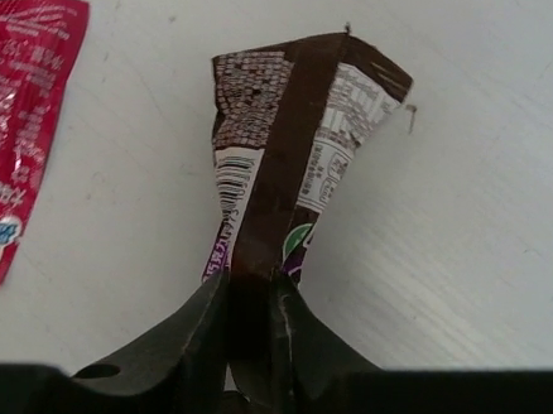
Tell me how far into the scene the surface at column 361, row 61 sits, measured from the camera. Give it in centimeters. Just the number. 14.4
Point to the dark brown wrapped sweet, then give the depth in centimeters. column 285, row 158, 13.2 cm
